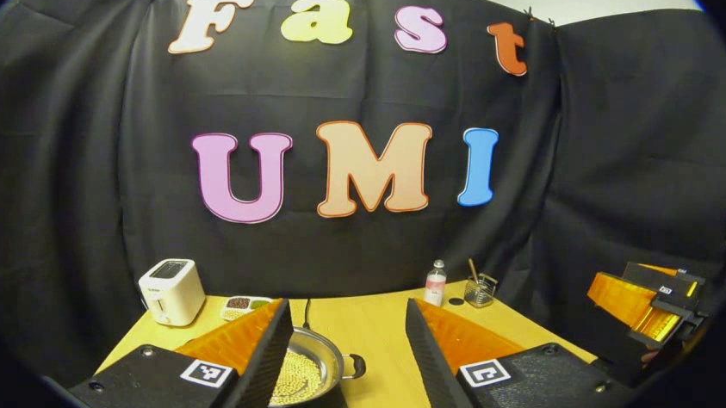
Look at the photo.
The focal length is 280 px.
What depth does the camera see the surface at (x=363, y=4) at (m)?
0.70 metres
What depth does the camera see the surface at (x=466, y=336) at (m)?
0.10 metres
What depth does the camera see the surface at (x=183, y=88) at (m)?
0.62 metres
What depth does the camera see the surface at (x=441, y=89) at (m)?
0.80 metres
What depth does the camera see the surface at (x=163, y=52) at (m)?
0.58 metres
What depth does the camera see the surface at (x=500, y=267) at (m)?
1.02 metres
